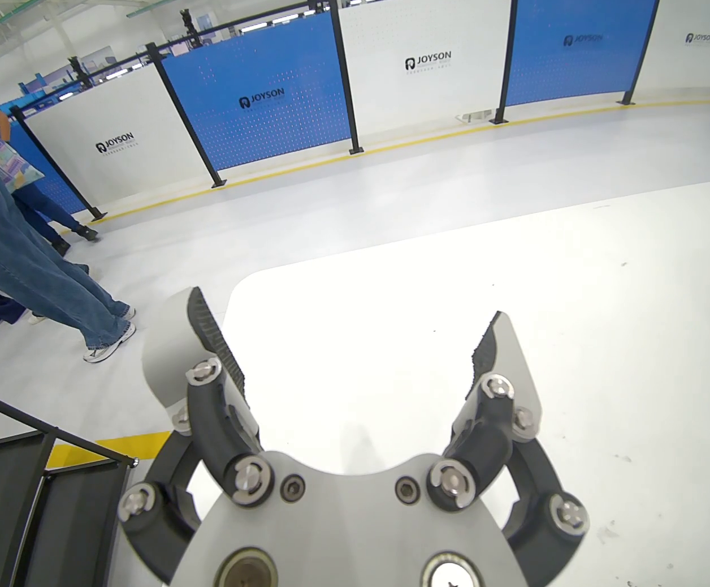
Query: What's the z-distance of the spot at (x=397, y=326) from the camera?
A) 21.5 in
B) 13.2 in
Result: B
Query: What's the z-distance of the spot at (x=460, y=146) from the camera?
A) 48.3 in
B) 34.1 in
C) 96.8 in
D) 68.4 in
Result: C
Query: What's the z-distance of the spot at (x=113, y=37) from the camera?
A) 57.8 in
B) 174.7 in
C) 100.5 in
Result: C
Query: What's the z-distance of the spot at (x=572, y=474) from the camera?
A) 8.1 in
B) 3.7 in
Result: A
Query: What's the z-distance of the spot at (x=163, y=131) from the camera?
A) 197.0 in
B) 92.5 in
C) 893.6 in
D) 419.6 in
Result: B
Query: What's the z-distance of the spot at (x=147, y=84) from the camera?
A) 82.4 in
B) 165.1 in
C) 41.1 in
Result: A
